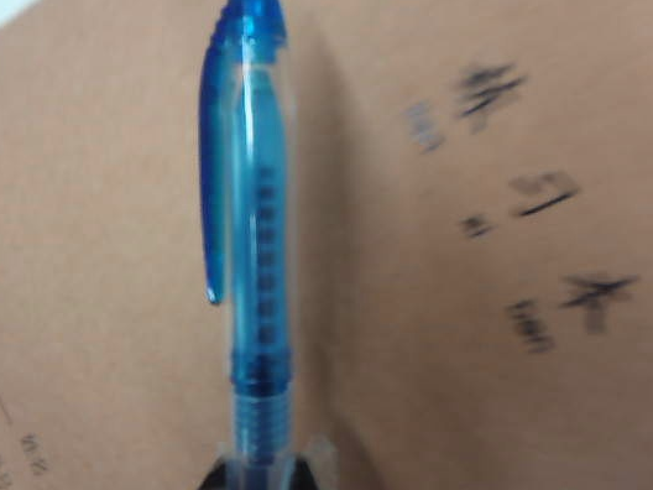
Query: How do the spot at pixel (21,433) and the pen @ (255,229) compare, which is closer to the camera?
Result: the pen @ (255,229)
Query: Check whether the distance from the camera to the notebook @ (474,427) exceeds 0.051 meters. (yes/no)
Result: yes
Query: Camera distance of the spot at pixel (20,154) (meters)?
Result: 0.142 meters
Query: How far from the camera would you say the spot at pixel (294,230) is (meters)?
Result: 0.126 meters
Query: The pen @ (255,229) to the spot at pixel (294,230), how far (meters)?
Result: 0.028 meters
